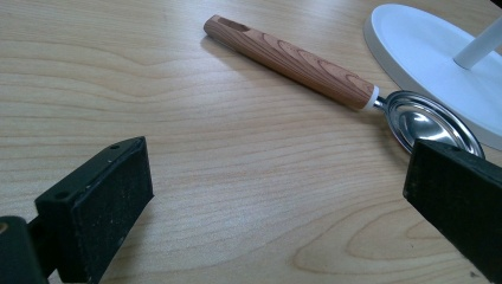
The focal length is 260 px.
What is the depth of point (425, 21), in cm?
30.1
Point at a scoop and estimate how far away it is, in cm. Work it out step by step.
Pixel: (420, 120)
Opposite edges: (208, 20), (484, 157)
Size in pixels = sqrt((484 - 208)^2 + (157 - 20)^2) = 308 px
Actual size ≈ 20.4 cm
Depth = focal length * actual size / size in pixels = 260 * 20.4 / 308 = 17.2 cm
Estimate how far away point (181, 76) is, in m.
0.149
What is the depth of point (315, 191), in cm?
13.0
